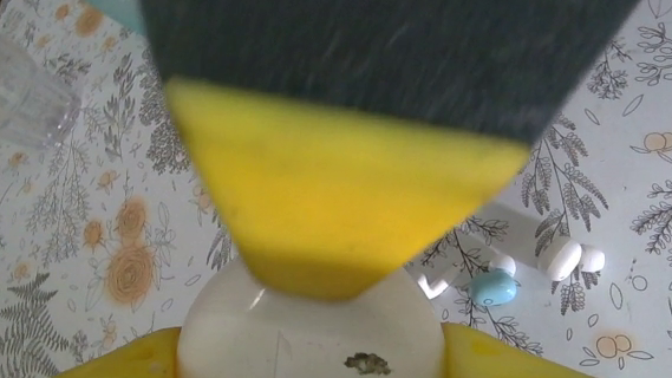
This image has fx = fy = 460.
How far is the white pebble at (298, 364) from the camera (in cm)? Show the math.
Real size ≈ 4.4 cm
Opposite edges: (178, 364), (442, 364)
Size in pixels = 442 − 178 = 264 px
Distance = focal length × real size / size in pixels = 460 × 4.4 / 264 = 7.7 cm
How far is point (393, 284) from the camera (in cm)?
7.9
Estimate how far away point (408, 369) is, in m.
0.074
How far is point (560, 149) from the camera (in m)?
0.236
